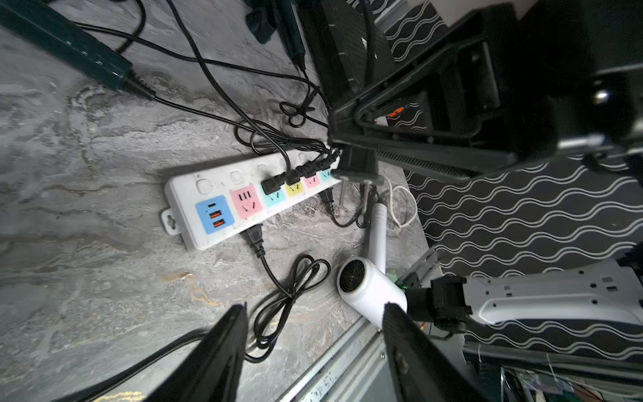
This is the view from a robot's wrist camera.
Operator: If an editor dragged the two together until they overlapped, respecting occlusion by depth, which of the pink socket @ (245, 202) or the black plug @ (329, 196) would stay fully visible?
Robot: The pink socket
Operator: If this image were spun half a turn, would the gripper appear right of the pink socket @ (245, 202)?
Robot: No
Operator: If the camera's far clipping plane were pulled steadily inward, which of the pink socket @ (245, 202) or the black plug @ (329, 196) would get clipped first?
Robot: The black plug
